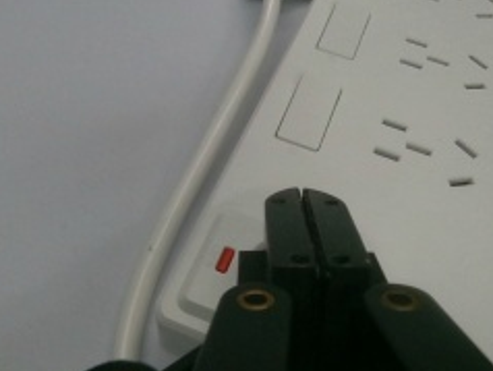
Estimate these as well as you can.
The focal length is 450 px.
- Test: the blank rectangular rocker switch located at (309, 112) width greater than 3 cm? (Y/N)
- N
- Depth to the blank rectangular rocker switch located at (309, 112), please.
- About 140 mm from the camera.
